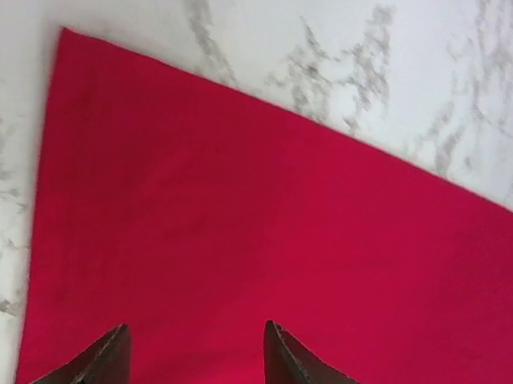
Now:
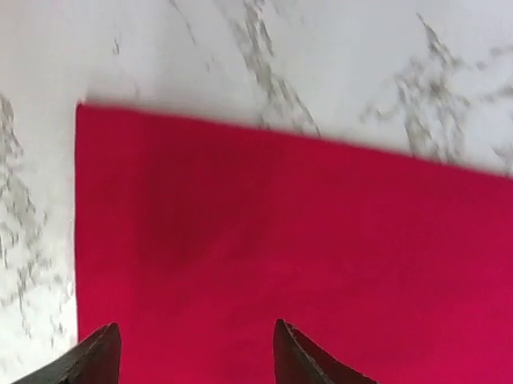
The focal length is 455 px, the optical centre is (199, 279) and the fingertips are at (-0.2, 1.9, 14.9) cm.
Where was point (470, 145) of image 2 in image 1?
[332, 114]
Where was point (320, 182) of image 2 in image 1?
[238, 126]
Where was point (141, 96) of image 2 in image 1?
[111, 33]
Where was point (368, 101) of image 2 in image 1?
[271, 71]
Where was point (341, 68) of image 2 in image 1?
[254, 44]
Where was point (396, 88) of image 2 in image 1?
[288, 65]
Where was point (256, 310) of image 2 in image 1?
[187, 234]
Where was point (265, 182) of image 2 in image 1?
[200, 121]
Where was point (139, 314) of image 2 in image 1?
[92, 230]
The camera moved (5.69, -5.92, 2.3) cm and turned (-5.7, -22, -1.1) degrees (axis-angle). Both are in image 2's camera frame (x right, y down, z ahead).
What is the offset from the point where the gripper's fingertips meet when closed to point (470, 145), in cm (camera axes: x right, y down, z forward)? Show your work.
Same point in image 1: (332, 114)
Lens distortion: small
With the camera's turn undone = (332, 114) rotated by (5.7, 22, 1.1) degrees = (577, 19)
Parallax in y = 19 - 145 = -126 px
Pixels from centre = 19 - 279 = -260 px
Depth = (focal length × move down - pixels from centre × move ahead) / parallax = (455 × (-5.92) - (-260) × 2.3) / (-126) = (-2693.6 - (-598)) / (-126) = -2095.6 / (-126) = 16.6 cm
Right of the camera ≈ 10.0 cm
Down from the camera ≈ -5.0 cm
From the fingertips = (right, down, depth) - fingertips = (10.0, -5.0, 16.6) - (-0.2, 1.9, 14.9) = (10.2, -6.9, 1.7) cm
Between the fingers? no
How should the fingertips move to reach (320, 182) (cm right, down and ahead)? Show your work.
Same point in image 1: (238, 126)
Lens distortion: small
With the camera's turn undone = (238, 126) rotated by (5.7, 22, 1.1) degrees = (440, 53)
Parallax in y = 53 - 182 = -129 px
Pixels from centre = 53 - 279 = -226 px
Depth = (focal length × move down - pixels from centre × move ahead) / parallax = (455 × (-5.92) - (-226) × 2.3) / (-129) = (-2693.6 - (-519.8)) / (-129) = -2173.8 / (-129) = 16.9 cm
Right of the camera = (x - centre x) × depth / focal length = (320 - 199) × 16.9 / 455 = 4.5 cm
Down from the camera = (y - centre y) × depth / focal length = (182 - 279) × 16.9 / 455 = -3.6 cm
From the fingertips = (right, down, depth) - fingertips = (4.5, -3.6, 16.9) - (-0.2, 1.9, 14.9) = (4.7, -5.5, 2.0) cm
Between the fingers? no
